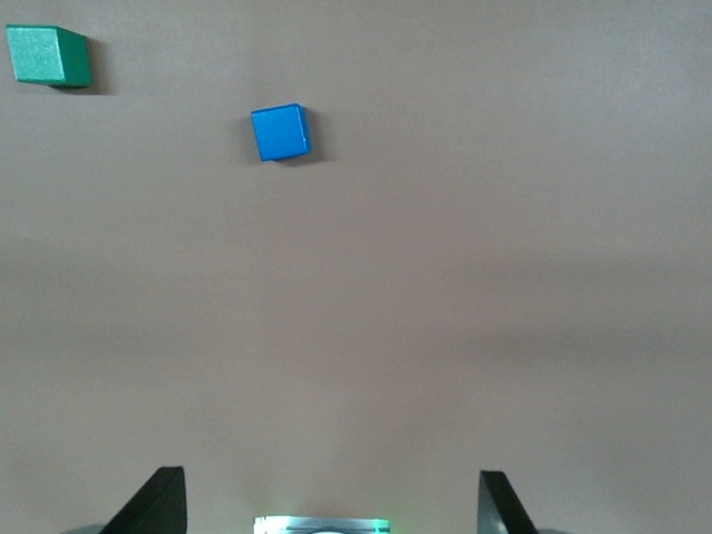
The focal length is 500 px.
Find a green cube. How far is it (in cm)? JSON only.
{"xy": [45, 54], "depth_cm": 47.8}
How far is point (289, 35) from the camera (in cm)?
52.1
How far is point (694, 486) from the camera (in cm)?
70.8
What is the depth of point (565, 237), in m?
0.592
